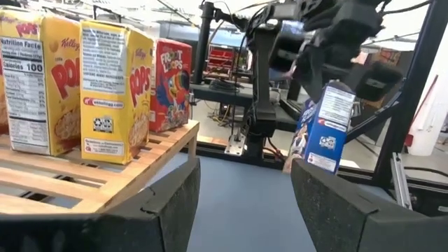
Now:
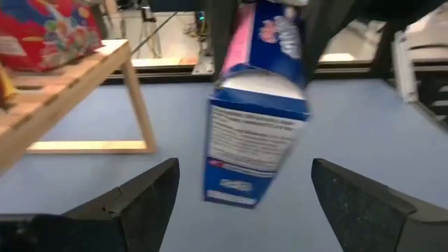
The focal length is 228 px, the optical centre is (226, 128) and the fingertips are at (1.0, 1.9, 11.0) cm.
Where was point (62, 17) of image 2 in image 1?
[176, 104]
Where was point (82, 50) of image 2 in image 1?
[177, 124]
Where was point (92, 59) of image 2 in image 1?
[181, 130]
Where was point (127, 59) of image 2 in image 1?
[196, 134]
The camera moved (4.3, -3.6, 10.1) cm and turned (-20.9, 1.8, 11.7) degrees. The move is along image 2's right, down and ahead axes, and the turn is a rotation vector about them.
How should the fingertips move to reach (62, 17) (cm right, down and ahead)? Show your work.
Same point in image 1: (176, 104)
Lens distortion: small
With the camera's turn undone = (176, 104) rotated by (20.9, -1.8, -11.7) degrees = (149, 26)
Parallax in x = 149 − 62 = 87 px
Pixels from centre = 149 − 226 = -77 px
Depth = (focal length × move right − pixels from centre × move ahead) / parallax = (228 × 4.3 − (-77) × 10.1) / 87 = (980.4 − (-777.7)) / 87 = 1758.1 / 87 = 20.2 cm
Right of the camera ≈ -14.7 cm
Down from the camera ≈ -9.9 cm
From the fingertips = (right, down, depth) − fingertips = (-14.7, -9.9, 20.2) − (1.0, 1.9, 11.0) = (-15.7, -11.8, 9.2) cm
Between the fingers? no
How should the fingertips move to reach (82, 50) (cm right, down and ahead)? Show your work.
Same point in image 1: (177, 124)
Lens distortion: small
With the camera's turn undone = (177, 124) rotated by (20.9, -1.8, -11.7) degrees = (157, 49)
Parallax in x = 157 − 82 = 75 px
Pixels from centre = 157 − 226 = -69 px
Depth = (focal length × move right − pixels from centre × move ahead) / parallax = (228 × 4.3 − (-69) × 10.1) / 75 = (980.4 − (-696.9)) / 75 = 1677.3 / 75 = 22.4 cm
Right of the camera ≈ -14.3 cm
Down from the camera ≈ -7.7 cm
From the fingertips = (right, down, depth) − fingertips = (-14.3, -7.7, 22.4) − (1.0, 1.9, 11.0) = (-15.3, -9.6, 11.4) cm
Between the fingers? no
